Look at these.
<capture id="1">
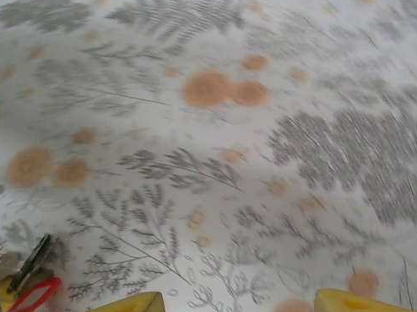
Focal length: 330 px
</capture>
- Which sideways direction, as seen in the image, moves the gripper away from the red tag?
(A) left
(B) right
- B
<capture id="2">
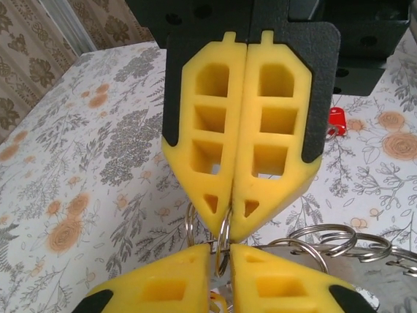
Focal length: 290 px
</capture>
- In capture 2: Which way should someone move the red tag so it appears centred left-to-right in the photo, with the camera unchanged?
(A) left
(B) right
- A
